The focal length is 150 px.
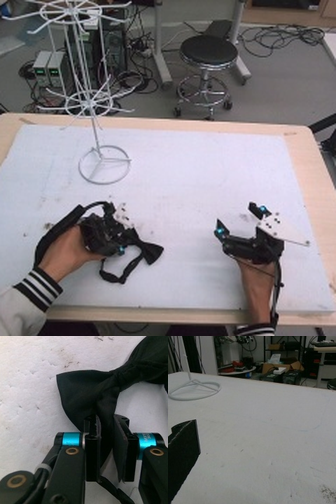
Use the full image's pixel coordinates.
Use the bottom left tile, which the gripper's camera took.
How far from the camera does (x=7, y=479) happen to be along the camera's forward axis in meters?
0.058

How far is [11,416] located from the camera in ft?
0.395

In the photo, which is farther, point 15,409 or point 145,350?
point 15,409

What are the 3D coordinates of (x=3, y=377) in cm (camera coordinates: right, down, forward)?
(-6.4, -3.4, 12.4)

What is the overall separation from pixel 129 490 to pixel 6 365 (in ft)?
0.446

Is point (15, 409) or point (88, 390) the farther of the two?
point (15, 409)

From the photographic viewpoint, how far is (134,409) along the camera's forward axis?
0.113m

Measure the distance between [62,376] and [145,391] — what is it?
63 mm

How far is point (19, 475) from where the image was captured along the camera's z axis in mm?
59

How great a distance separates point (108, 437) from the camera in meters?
0.094

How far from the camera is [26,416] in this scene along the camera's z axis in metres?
0.119

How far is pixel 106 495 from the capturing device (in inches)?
4.29

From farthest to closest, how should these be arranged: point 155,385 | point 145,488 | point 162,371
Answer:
point 155,385 > point 162,371 > point 145,488

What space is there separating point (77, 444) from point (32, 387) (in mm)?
68

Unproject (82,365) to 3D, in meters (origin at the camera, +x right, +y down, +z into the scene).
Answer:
(-0.001, -0.043, 0.119)

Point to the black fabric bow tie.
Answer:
(123, 374)

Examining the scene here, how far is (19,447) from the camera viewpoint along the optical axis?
0.118 meters

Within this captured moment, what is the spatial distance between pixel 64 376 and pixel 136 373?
44 millimetres
